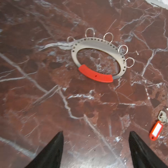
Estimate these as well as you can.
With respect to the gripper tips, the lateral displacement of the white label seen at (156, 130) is 14.8 centimetres right.
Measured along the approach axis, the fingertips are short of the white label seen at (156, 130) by 9.5 centimetres.
